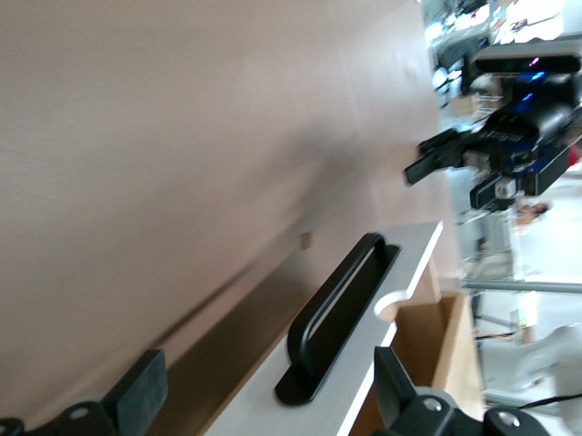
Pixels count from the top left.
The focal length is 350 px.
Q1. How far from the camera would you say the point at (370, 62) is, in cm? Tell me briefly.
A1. The point at (370, 62) has a depth from the camera of 77.1 centimetres.

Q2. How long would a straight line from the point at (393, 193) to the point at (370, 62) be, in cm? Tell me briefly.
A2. Straight-line distance, the point at (393, 193) to the point at (370, 62): 30.2 centimetres.

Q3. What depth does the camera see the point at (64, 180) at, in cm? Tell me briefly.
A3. In camera coordinates, the point at (64, 180) has a depth of 25.5 centimetres.

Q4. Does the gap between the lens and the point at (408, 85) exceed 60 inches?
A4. no

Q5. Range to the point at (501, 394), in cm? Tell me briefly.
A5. In this image, the depth of the point at (501, 394) is roughly 78.5 centimetres.

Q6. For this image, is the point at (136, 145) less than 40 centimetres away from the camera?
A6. yes

